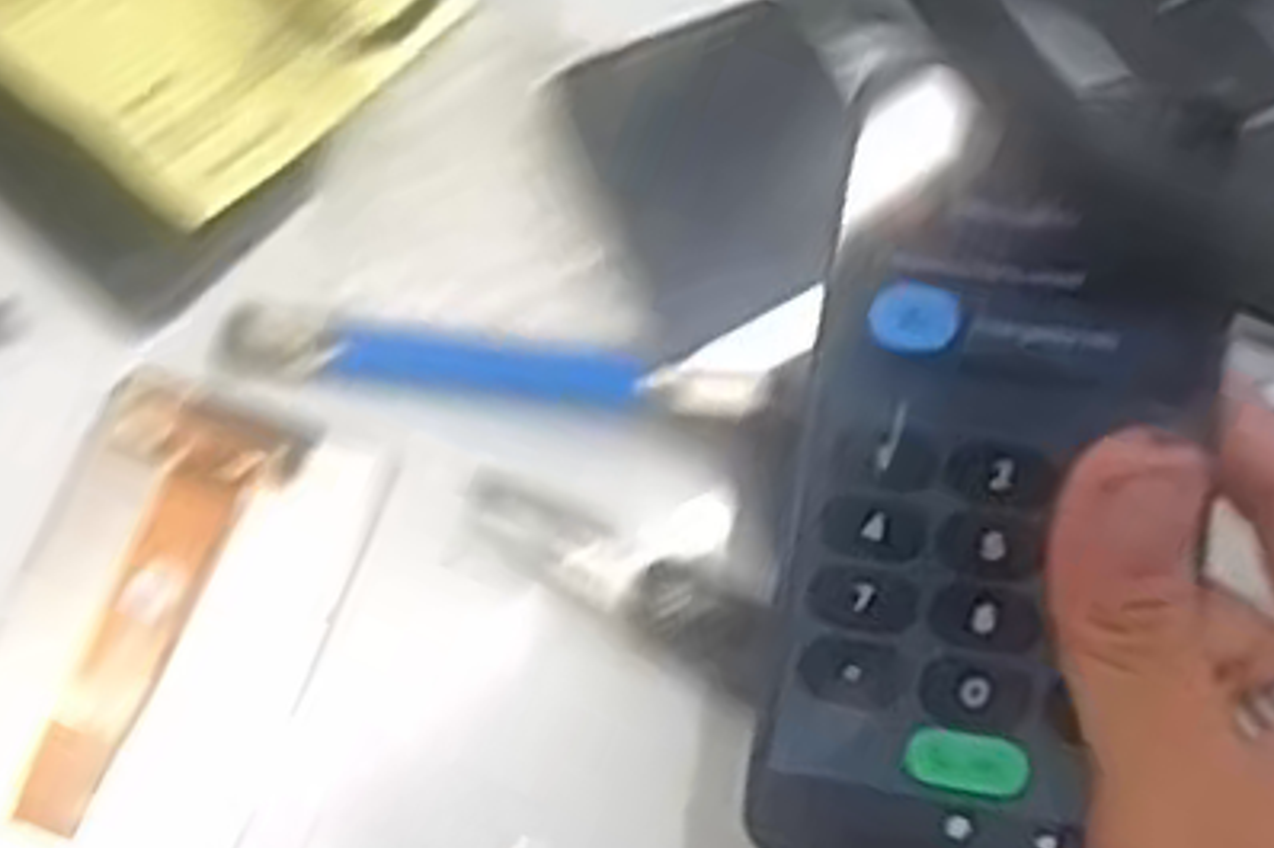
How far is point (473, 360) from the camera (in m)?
0.448
